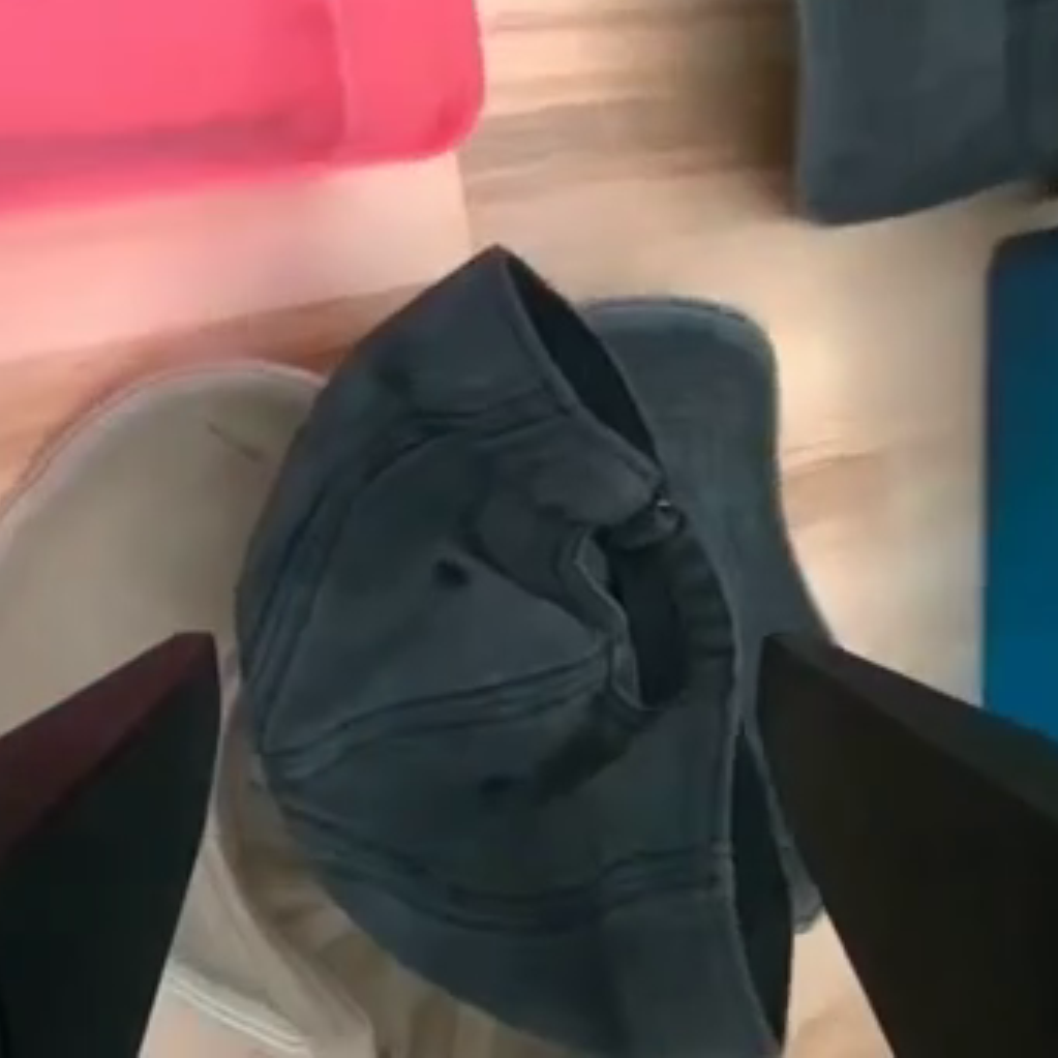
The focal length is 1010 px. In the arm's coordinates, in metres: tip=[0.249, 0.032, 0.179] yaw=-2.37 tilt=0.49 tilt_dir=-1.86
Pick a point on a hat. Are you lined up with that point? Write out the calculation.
Hat: pixel (525, 581)
Where the gripper would land: (151, 503)
Gap right in the picture ≈ 0.079 m
Gap up in the picture ≈ -0.015 m
Picture right, in the arm's axes = (cos(yaw), sin(yaw)) = (cos(-2.37), sin(-2.37)) = (-0.717, -0.697)
Picture up, in the arm's axes = (-sin(yaw), cos(yaw)) = (0.697, -0.717)
Move = gap right × picture right + gap up × picture up = 0.079 × (-0.717, -0.697) + (-0.015) × (0.697, -0.717) = (-0.067, -0.044) m
New position = tip + move = (0.249, 0.032) + (-0.067, -0.044) = (0.182, -0.012) m
Distance to move = √((-0.067)² + (-0.044)²) = 0.080 m
Lined up (within 0.02 m)? 0.080 ≥ 0.02, so no
